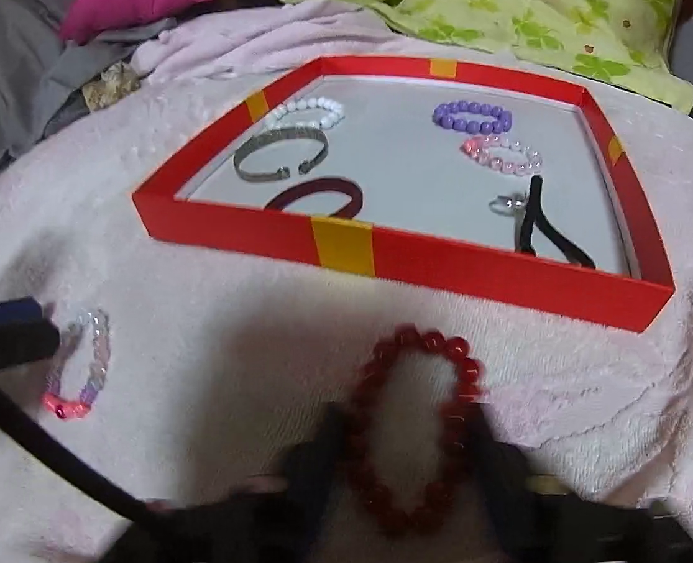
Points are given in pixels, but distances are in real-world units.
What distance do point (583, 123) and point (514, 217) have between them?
0.585 feet

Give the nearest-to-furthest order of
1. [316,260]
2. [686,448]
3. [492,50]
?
[686,448] < [316,260] < [492,50]

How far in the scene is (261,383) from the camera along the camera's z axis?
13.5cm

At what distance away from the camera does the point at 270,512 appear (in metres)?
0.073

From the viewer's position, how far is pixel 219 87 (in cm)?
40.8

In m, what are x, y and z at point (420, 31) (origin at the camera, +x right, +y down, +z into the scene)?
(0.108, -0.432, 0.544)

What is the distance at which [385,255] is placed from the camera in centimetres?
15.0

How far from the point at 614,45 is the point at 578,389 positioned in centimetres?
73.8

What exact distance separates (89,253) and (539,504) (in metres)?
0.262

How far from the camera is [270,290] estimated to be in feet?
0.541

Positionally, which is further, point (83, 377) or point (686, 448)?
point (83, 377)

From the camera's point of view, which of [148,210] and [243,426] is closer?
[243,426]

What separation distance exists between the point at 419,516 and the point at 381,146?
8.25 inches

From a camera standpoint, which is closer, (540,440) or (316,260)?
(540,440)

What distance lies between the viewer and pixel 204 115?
0.333 metres

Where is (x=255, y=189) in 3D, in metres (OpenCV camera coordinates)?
(-0.054, -0.054, 0.215)

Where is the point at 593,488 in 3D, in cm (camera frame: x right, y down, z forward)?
(7.9, 6.7, 9.1)

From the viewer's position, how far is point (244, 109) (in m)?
0.262

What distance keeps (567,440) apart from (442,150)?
186 mm

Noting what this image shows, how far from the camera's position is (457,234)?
17.4cm

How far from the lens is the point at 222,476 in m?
0.112

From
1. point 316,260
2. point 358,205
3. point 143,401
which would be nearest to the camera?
point 143,401

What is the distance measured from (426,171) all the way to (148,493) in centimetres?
20.9
